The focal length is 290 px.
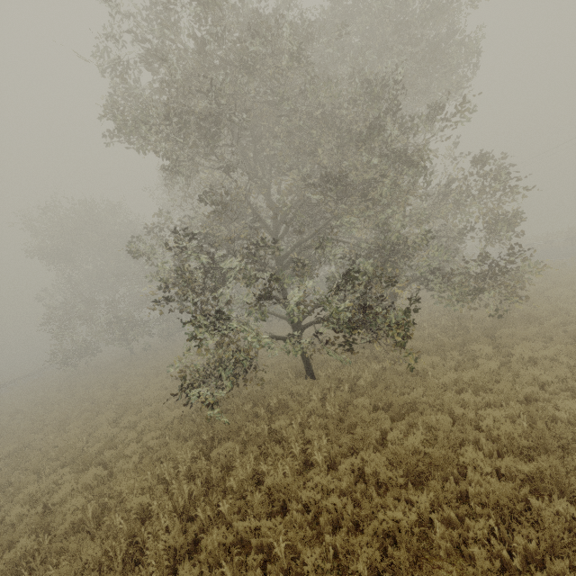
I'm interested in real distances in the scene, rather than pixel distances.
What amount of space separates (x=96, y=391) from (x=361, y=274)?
19.8m

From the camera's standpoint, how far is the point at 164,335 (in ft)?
99.7

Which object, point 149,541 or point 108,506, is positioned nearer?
point 149,541

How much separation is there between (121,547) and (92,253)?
3366cm

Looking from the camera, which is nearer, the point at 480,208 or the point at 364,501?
the point at 364,501

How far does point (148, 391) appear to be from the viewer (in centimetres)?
1636

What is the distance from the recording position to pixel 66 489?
8359 millimetres

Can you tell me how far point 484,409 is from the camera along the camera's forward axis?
25.8ft

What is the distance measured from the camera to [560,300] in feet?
44.5

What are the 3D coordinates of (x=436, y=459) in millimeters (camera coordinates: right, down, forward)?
(3050, 3532, 5934)

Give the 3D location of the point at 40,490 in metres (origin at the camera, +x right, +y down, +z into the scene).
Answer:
(-7.63, 6.27, 8.89)

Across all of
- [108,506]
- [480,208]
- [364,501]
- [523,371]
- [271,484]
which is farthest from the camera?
[480,208]

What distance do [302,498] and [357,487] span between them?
1.19 meters

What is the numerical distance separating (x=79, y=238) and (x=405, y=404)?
2966cm

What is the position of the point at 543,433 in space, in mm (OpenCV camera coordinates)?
(5184, 2953, 5852)

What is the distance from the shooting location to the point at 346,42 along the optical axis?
1160 centimetres

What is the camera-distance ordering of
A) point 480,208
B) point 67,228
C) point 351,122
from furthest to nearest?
point 67,228, point 480,208, point 351,122

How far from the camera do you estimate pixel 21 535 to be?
6953 mm

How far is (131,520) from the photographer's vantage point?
21.1 feet

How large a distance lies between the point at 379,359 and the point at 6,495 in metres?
13.7

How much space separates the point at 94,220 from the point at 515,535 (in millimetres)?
34286

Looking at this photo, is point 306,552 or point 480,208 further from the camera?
point 480,208
